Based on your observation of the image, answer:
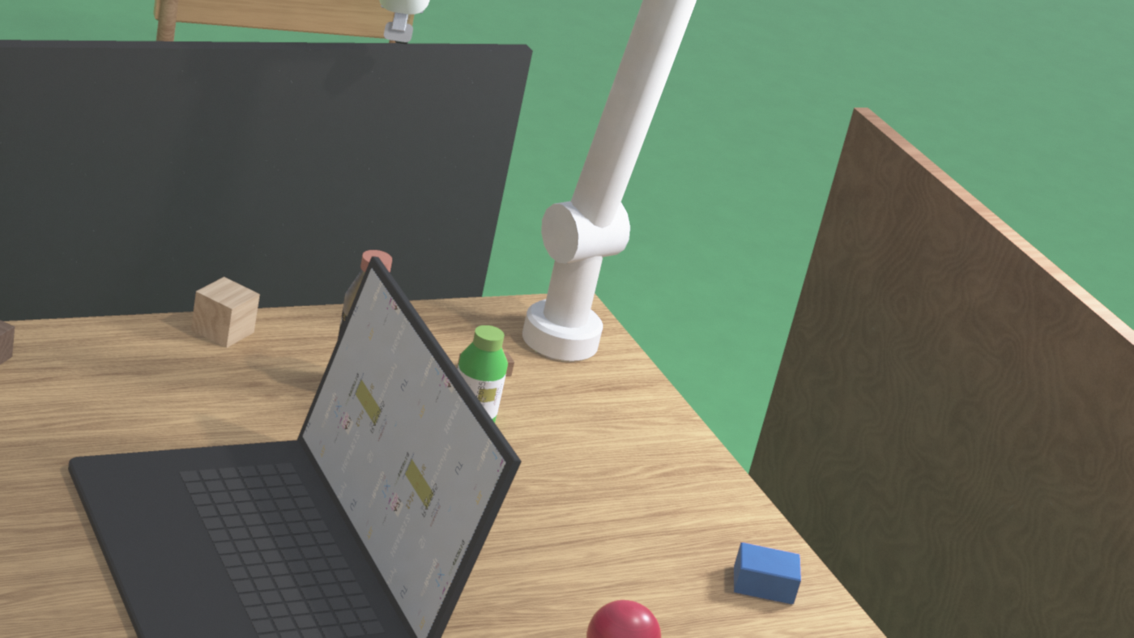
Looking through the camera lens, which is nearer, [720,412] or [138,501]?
[138,501]

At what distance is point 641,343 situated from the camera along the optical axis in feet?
12.738

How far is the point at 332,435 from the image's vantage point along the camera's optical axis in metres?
2.056

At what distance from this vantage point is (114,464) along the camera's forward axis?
79.49 inches

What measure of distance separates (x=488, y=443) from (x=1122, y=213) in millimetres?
3329

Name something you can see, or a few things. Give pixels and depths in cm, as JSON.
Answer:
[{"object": "block", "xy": [767, 573], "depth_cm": 204.6}]

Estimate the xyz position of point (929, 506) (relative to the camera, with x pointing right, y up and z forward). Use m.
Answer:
(0.419, -0.217, 2.484)

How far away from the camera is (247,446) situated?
2089 mm

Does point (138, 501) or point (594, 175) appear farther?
point (594, 175)

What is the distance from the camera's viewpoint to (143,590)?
73.41 inches

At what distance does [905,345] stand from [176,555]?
0.967 meters

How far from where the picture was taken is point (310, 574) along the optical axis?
1.930 meters

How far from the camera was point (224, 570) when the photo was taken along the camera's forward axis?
1912 mm

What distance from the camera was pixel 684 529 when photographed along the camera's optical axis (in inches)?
84.16

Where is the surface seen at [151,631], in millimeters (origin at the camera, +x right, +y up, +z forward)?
(-352, -265, 1819)

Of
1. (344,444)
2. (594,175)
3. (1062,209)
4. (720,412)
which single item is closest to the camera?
(344,444)

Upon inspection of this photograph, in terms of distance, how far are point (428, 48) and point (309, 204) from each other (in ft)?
0.797

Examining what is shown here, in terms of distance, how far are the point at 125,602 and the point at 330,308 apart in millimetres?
596
